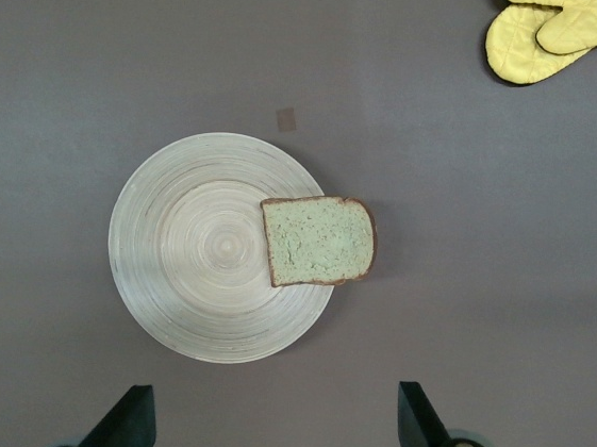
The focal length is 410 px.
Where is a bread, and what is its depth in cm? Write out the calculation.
Position in the image: (320, 238)
Edges: (267, 244), (376, 237)
Span in the image = sqrt((376 - 267)^2 + (244 - 237)^2) = 109 px
Physical span: about 14.0 cm
Distance from the camera = focal length * physical span / span in the image = 410 * 14.0 / 109 = 52.7 cm
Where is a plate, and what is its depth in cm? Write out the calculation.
Position in the image: (188, 251)
Edges: (207, 134), (230, 362)
Span in the image = sqrt((230 - 207)^2 + (362 - 134)^2) = 229 px
Physical span: about 30.4 cm
Distance from the camera = focal length * physical span / span in the image = 410 * 30.4 / 229 = 54.4 cm
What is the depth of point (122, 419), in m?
0.13
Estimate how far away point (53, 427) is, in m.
0.62
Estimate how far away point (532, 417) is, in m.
0.58
